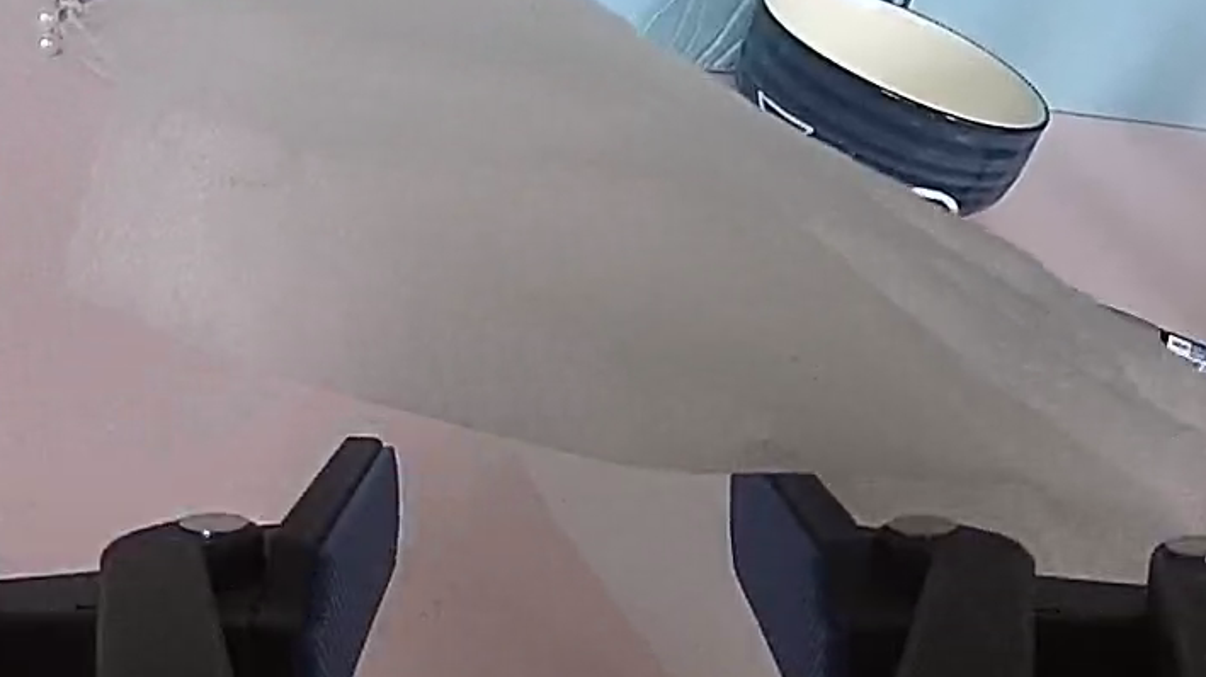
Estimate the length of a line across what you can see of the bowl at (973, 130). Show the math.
Real size ~ 10.7 cm
Edges: (753, 13), (1025, 161)
Size in the image = sqrt((1025 - 753)**2 + (161 - 13)**2) = 310 px
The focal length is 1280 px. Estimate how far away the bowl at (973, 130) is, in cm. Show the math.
Distance from the camera = focal length * real size / size in the image = 1280 * 10.7 / 310 = 44.2 cm
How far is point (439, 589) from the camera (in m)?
0.23
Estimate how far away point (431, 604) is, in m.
0.23
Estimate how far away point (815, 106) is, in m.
0.42
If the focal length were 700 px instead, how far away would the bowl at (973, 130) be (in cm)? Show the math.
Distance from the camera = focal length * real size / size in the image = 700 * 10.7 / 310 = 24.2 cm
